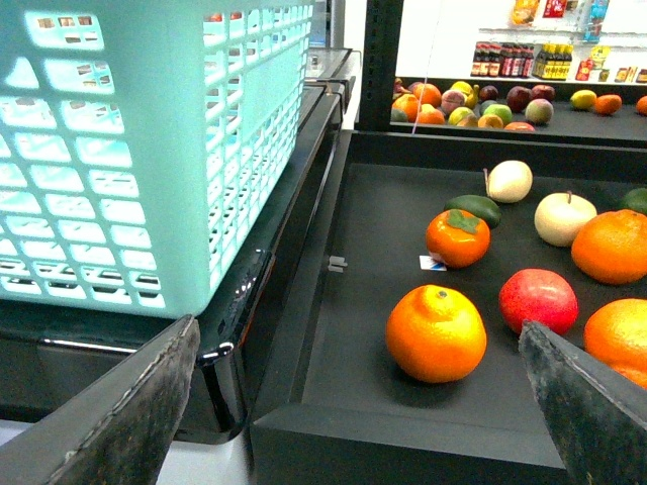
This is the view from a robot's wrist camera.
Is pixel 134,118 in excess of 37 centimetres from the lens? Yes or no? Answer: No.
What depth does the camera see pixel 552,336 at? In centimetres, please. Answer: 9.0 centimetres.
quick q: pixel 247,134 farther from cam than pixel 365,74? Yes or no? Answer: No.
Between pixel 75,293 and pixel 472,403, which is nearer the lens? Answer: Pixel 75,293.
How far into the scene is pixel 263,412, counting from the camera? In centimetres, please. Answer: 28.0 centimetres.
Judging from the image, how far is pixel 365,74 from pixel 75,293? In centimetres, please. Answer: 95.0 centimetres.
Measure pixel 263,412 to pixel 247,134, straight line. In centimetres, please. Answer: 18.9 centimetres.
